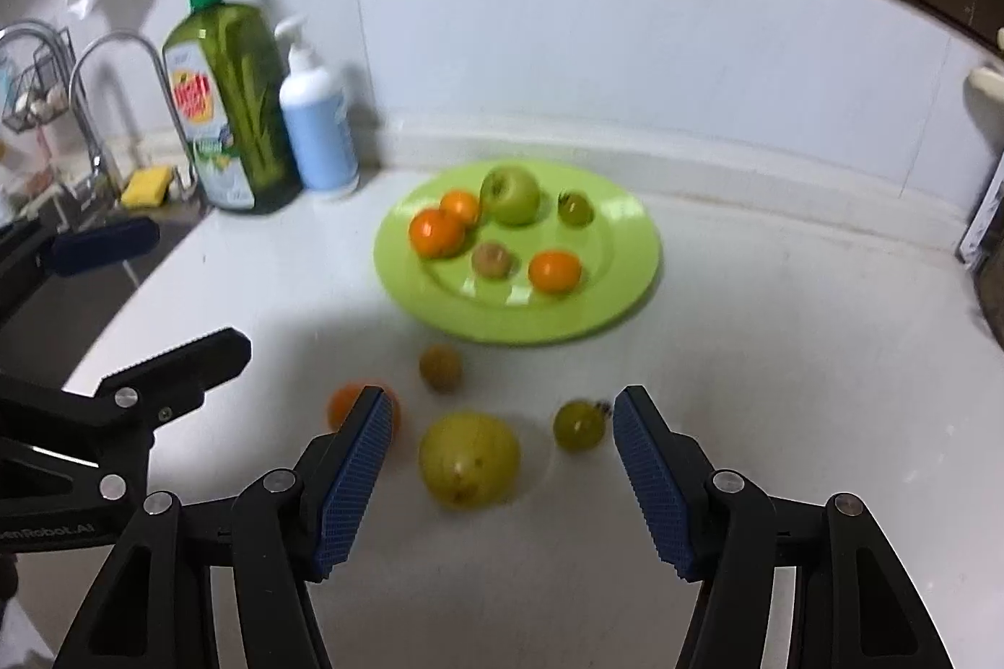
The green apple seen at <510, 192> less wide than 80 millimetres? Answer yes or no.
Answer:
yes
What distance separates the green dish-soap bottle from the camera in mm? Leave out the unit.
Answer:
299
